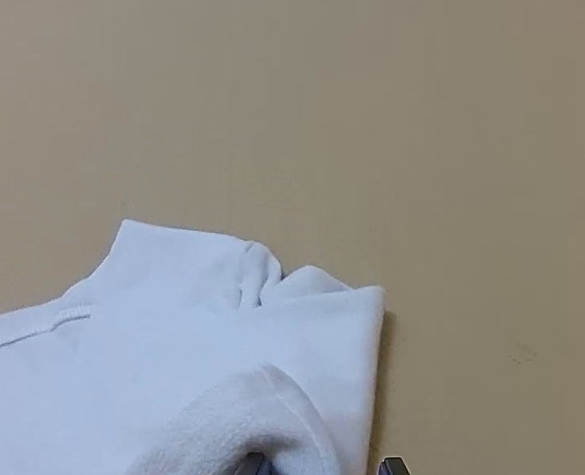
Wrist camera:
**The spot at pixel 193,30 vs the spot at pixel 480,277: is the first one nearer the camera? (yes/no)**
no

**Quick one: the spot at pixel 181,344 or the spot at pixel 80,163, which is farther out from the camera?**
the spot at pixel 80,163

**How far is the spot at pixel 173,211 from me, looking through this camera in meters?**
about 0.34 m

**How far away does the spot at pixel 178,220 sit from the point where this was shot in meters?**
about 0.34 m

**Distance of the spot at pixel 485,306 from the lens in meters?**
about 0.23 m

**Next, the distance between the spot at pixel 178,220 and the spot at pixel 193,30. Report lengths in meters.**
about 0.29 m

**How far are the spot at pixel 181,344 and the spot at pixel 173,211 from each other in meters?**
about 0.14 m

